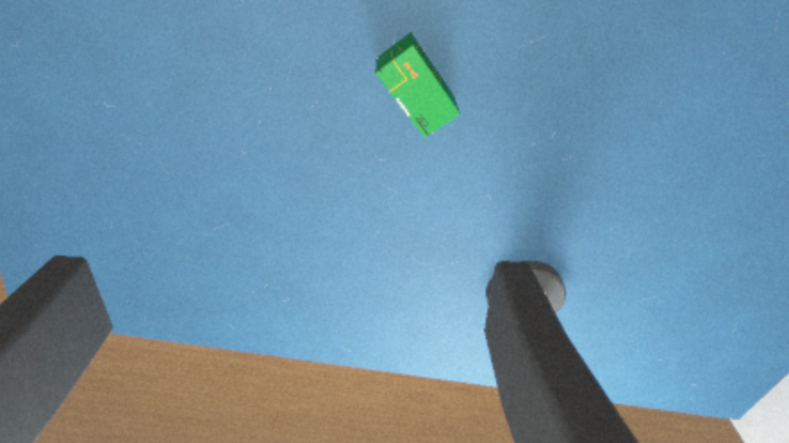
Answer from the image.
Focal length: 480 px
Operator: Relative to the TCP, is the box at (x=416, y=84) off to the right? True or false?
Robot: true
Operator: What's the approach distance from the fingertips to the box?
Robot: approx. 299 millimeters
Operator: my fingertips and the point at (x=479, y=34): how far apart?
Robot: approx. 354 millimeters
